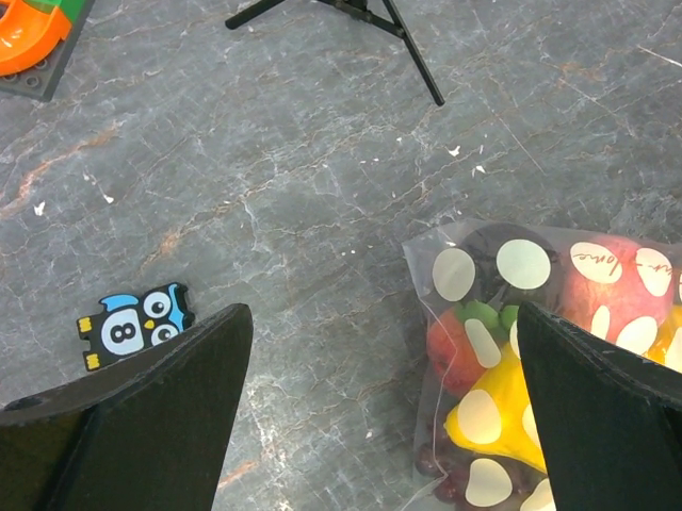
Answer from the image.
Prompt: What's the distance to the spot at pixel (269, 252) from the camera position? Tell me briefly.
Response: About 350 mm from the camera.

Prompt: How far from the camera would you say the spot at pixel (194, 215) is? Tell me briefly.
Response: It's 356 mm away.

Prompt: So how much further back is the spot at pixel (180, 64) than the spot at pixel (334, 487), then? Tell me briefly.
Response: The spot at pixel (180, 64) is farther by 68 mm.

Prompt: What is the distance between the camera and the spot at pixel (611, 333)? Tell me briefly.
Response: The spot at pixel (611, 333) sits about 236 mm away.

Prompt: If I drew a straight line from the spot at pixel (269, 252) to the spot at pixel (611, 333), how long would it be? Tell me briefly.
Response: About 234 mm, straight-line.

